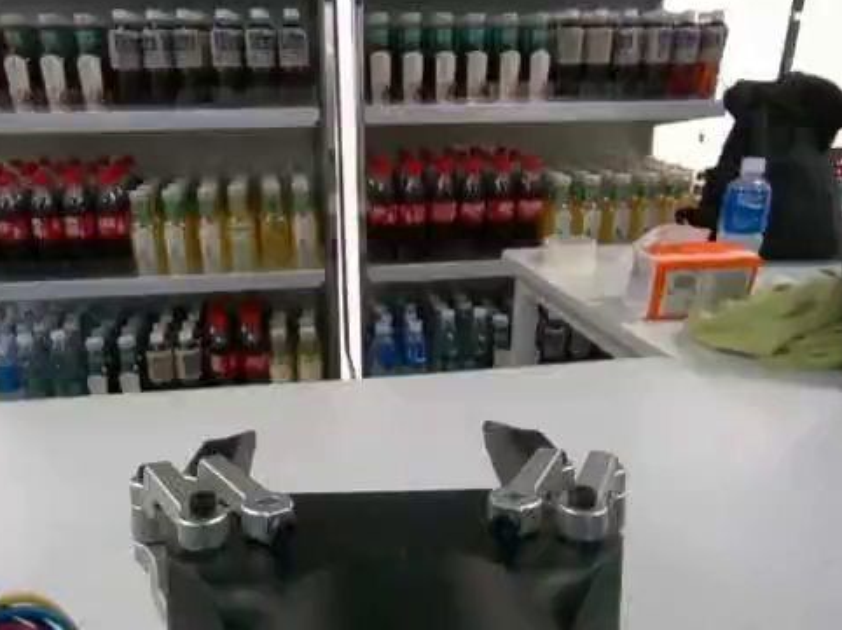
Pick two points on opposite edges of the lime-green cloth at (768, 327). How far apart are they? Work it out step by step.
Real size ≈ 9.1 cm
Edges: (762, 290), (776, 365)
Apparent size = √((776 - 762)² + (365 - 290)²) = 76 px
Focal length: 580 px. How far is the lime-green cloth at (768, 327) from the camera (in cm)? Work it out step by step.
Depth = focal length × real size / apparent size = 580 × 9.1 / 76 = 69.4 cm
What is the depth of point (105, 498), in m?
0.435
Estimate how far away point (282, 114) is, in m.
1.256
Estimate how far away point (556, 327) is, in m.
1.476
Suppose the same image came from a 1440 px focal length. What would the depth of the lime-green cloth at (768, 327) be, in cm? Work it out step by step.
Depth = focal length × real size / apparent size = 1440 × 9.1 / 76 = 172.4 cm
